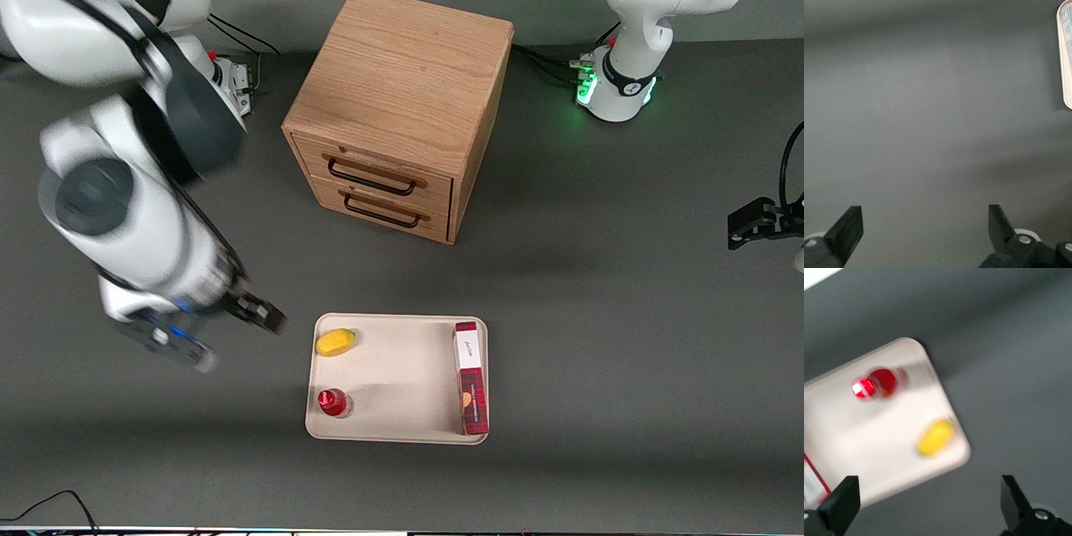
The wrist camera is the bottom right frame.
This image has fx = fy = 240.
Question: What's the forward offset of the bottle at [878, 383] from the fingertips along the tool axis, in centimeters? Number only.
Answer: 17.8

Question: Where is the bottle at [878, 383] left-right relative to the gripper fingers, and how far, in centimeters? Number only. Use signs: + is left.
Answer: +7.8

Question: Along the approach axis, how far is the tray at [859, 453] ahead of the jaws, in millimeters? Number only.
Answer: 323

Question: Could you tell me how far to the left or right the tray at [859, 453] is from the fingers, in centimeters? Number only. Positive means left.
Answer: +16.1

